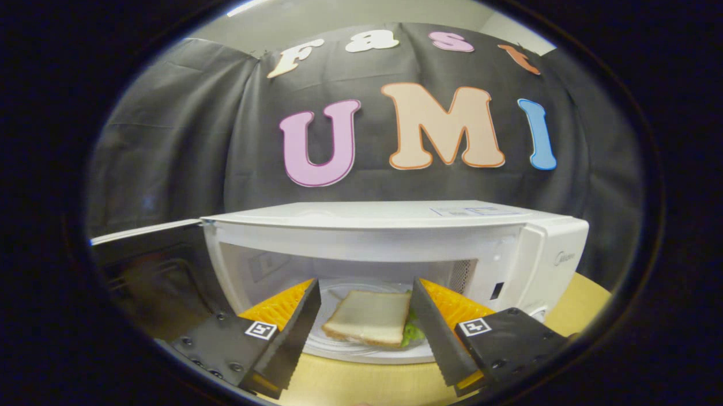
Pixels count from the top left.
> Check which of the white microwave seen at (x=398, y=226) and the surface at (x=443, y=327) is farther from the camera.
white microwave seen at (x=398, y=226)
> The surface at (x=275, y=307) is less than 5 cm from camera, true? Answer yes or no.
no
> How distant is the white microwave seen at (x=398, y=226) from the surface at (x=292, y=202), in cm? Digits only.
49.7
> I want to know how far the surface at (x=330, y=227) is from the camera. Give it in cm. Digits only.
12.8
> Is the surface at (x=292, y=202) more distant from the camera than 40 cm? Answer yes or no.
yes
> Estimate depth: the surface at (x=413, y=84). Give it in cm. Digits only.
44.5
